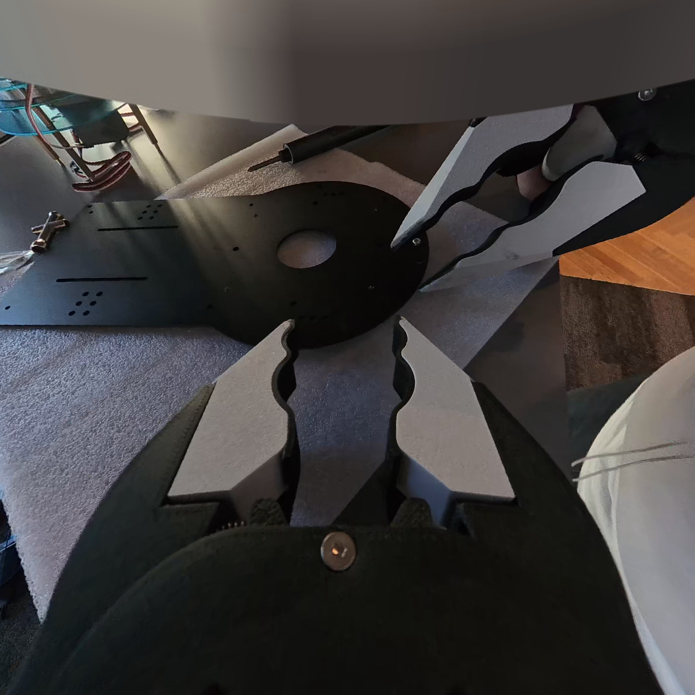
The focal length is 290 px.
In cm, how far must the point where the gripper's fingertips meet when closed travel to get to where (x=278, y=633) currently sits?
12.4

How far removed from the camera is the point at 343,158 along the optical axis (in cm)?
26.4

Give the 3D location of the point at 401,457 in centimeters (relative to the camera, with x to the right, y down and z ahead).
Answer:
(1.3, 2.6, 7.0)

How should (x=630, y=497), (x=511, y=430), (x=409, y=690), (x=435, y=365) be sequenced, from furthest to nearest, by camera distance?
(x=630, y=497) → (x=435, y=365) → (x=511, y=430) → (x=409, y=690)

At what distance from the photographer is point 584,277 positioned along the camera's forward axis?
1.491 metres

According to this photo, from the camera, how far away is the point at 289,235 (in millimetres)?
207

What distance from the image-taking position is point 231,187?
251 millimetres

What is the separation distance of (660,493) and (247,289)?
11.41 inches

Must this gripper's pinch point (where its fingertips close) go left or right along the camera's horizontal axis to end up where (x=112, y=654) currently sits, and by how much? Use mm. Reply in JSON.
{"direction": "left", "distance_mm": 32}

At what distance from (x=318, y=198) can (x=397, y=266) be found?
0.095m

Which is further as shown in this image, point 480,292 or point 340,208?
point 340,208

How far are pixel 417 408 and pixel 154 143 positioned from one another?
379mm

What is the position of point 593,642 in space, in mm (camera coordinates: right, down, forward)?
(37, 44, 43)

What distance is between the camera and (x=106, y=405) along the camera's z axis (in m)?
0.152

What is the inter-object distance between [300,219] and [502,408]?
18.9 centimetres

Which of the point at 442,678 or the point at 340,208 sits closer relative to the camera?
the point at 442,678

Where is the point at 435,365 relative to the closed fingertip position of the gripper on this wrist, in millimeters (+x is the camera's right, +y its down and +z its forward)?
(31, 20, -53)

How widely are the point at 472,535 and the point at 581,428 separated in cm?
38.5

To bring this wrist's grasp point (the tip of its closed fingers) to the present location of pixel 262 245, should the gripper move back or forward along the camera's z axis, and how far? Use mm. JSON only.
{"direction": "forward", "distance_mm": 50}

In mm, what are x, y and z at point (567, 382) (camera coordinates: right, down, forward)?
(896, 141, 1188)

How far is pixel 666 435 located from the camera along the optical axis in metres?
0.193

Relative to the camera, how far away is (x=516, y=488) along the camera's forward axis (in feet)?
0.208

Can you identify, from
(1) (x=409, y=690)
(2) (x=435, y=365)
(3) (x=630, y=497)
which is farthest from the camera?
(3) (x=630, y=497)

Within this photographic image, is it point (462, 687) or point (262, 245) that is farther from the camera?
point (262, 245)

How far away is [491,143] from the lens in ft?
0.445

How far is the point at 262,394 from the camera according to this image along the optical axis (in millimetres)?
89

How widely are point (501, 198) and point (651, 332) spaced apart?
1.625 metres
